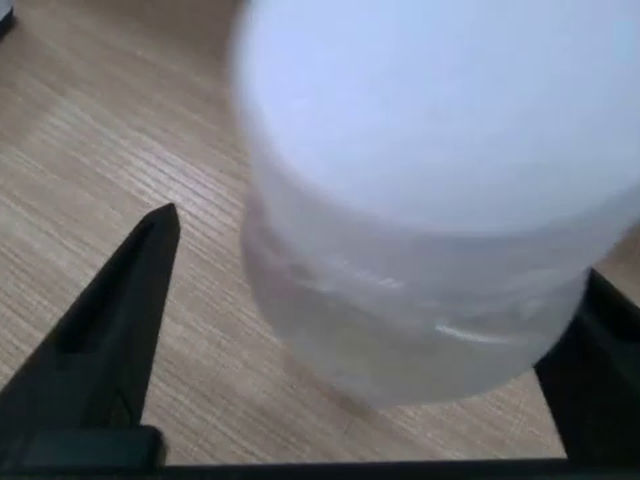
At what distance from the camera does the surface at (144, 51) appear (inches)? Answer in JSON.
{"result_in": 10.9}
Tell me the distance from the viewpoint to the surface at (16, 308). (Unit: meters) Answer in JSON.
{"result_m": 0.214}
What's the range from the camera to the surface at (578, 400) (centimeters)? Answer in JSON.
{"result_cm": 8.8}
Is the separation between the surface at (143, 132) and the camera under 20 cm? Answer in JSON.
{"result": false}
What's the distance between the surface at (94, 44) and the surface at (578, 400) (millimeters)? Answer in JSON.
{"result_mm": 317}
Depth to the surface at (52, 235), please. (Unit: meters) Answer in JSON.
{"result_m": 0.229}
